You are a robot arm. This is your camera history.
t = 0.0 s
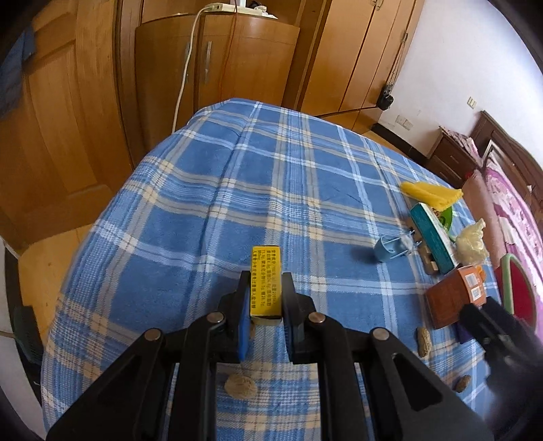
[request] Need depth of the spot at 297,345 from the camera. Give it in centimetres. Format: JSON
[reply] {"estimate_cm": 6.7}
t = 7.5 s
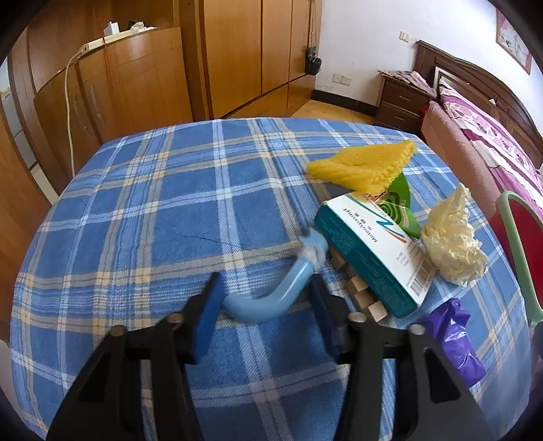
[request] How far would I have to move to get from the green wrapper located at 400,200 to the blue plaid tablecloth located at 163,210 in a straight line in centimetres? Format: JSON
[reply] {"estimate_cm": 21.2}
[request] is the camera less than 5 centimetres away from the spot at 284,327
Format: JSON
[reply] {"estimate": false}
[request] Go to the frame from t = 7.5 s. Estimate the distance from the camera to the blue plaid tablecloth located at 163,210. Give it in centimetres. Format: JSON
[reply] {"estimate_cm": 16.1}
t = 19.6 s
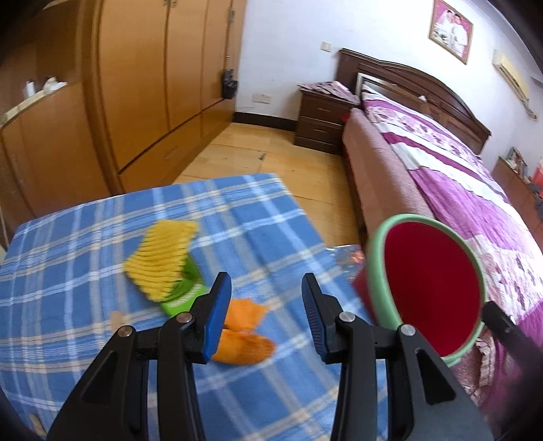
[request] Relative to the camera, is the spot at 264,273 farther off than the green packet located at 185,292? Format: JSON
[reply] {"estimate": true}
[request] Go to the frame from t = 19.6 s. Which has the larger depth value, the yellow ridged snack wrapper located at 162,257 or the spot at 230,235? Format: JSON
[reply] {"estimate": "spot at 230,235"}
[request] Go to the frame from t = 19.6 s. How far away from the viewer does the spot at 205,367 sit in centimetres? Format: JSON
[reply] {"estimate_cm": 14.6}
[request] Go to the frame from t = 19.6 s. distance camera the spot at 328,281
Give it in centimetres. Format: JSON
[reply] {"estimate_cm": 22.6}
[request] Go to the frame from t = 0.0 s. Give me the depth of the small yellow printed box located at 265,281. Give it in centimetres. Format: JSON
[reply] {"estimate_cm": 10.4}
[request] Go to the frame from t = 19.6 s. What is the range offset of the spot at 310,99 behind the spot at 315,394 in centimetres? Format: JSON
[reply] {"estimate_cm": 128.9}
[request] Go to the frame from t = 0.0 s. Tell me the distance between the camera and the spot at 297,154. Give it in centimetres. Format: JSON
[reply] {"estimate_cm": 25.0}
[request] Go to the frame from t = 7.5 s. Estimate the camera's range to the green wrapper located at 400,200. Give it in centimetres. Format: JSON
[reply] {"estimate_cm": 16.5}
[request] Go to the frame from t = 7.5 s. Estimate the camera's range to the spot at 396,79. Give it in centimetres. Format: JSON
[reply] {"estimate_cm": 111.5}
